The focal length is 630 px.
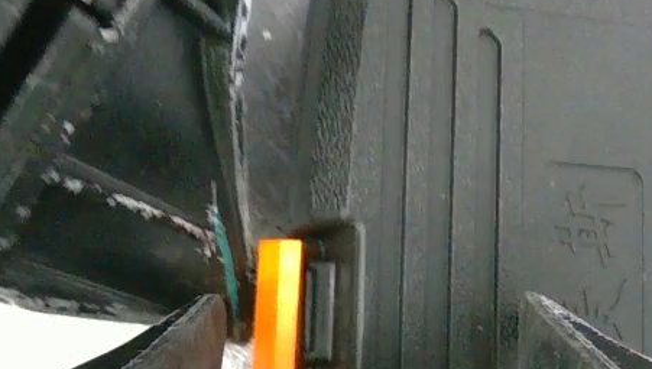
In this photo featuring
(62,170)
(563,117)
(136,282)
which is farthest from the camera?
(563,117)

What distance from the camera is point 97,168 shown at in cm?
12.1

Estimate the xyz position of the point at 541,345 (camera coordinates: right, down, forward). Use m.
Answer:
(0.045, 0.034, 0.125)

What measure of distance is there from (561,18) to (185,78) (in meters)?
0.10

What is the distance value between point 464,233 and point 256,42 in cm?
10.6

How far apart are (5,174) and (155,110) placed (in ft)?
0.12

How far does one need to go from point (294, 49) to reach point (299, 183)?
80mm

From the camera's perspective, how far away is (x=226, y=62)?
12.9 cm

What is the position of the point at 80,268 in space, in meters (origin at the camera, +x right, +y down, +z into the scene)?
(-0.047, 0.016, 0.123)

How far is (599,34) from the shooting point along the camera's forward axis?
0.17m

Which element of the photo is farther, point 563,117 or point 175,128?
point 563,117

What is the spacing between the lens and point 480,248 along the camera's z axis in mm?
151

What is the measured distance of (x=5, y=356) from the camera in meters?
0.19

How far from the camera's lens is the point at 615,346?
10.3cm

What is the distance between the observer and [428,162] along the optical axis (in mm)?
151

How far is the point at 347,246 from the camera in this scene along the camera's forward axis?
0.469 feet

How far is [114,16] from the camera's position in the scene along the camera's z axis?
4.07 inches

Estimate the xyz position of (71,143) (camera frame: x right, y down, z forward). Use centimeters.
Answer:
(-4.5, -0.7, 11.6)

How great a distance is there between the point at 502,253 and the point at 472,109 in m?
0.04

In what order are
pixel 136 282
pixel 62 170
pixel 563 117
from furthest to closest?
pixel 563 117 > pixel 136 282 > pixel 62 170

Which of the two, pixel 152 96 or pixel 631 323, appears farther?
pixel 631 323

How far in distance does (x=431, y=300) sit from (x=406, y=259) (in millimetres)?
11

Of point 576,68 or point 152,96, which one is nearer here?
point 152,96
